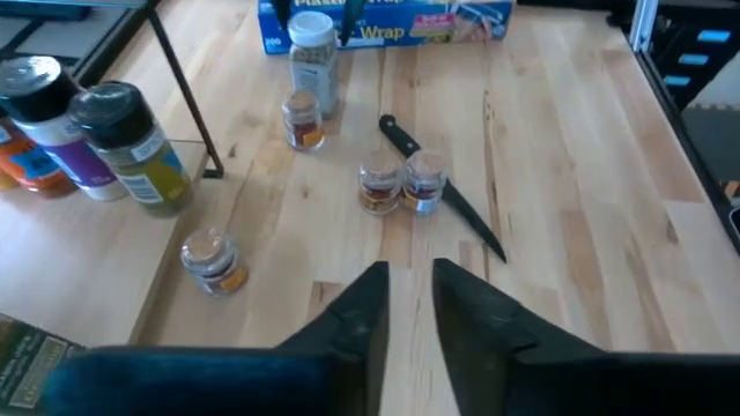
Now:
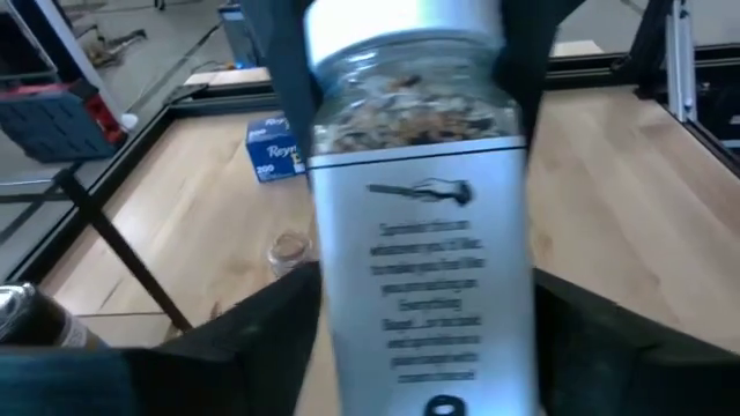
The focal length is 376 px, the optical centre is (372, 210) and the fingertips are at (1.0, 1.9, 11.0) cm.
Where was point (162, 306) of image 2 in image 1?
[202, 136]
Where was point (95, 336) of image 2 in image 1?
[168, 146]
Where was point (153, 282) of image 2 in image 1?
[197, 112]
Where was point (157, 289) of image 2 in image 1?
[200, 119]
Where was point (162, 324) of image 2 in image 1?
[198, 150]
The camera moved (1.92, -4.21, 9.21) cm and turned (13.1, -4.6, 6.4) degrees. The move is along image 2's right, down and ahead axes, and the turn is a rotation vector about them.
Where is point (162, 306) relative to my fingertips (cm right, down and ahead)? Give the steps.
Match in image 1: (202, 136)
Lens distortion: small
Corrected for the turn = (202, 136) rotated by (-13.1, 4.6, -6.4) degrees = (237, 241)
Disparity in x = 237 − 162 = 75 px
Pixels from centre = 237 − 372 = -135 px
Depth = (focal length × move right − pixels from centre × move ahead) / disparity = (376 × 1.92 − (-135) × 9.21) / 75 = (721.92 − (-1243.35)) / 75 = 1965.27 / 75 = 26.2 cm
Right of the camera = (x − centre x) × depth / focal length = (162 − 372) × 26.2 / 376 = -14.6 cm
Down from the camera = (y − centre y) × depth / focal length = (306 − 210) × 26.2 / 376 = 6.7 cm
From the fingertips = (right, down, depth) − fingertips = (-14.6, 6.7, 26.2) − (1.0, 1.9, 11.0) = (-15.6, 4.8, 15.2) cm
Between the fingers? no
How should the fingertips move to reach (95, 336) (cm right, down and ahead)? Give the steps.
Match in image 1: (168, 146)
Lens distortion: small
Corrected for the turn = (168, 146) rotated by (-13.1, 4.6, -6.4) degrees = (206, 254)
Disparity in x = 206 − 95 = 111 px
Pixels from centre = 206 − 372 = -166 px
Depth = (focal length × move right − pixels from centre × move ahead) / disparity = (376 × 1.92 − (-166) × 9.21) / 111 = (721.92 − (-1528.86)) / 111 = 2250.78 / 111 = 20.3 cm
Right of the camera ≈ -15.2 cm
Down from the camera ≈ 6.9 cm
From the fingertips = (right, down, depth) − fingertips = (-15.2, 6.9, 20.3) − (1.0, 1.9, 11.0) = (-16.2, 5.0, 9.3) cm
Between the fingers? no
